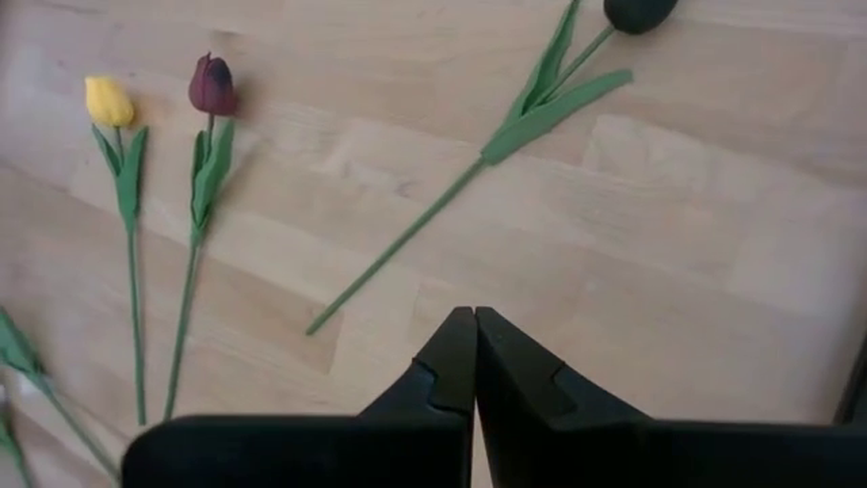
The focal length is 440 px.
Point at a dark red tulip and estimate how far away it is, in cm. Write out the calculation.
Position in the image: (212, 90)
Endpoints: (207, 113), (224, 61)
Size in the image = sqrt((224 - 207)^2 + (113 - 61)^2) = 55 px
Actual size ≈ 4.3 cm
Distance from the camera = focal length * actual size / size in the image = 440 * 4.3 / 55 = 34.4 cm
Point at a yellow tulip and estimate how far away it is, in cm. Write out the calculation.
Position in the image: (110, 103)
Endpoints: (109, 77), (109, 125)
Size in the image = 125 - 77 = 48 px
Actual size ≈ 4.2 cm
Distance from the camera = focal length * actual size / size in the image = 440 * 4.2 / 48 = 38.5 cm
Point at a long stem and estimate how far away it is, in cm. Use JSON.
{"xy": [194, 239], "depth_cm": 37.3}
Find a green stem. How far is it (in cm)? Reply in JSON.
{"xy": [474, 170], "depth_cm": 29.3}
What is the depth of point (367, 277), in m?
0.319
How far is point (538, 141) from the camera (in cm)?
27.9
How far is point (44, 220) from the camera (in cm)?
45.7
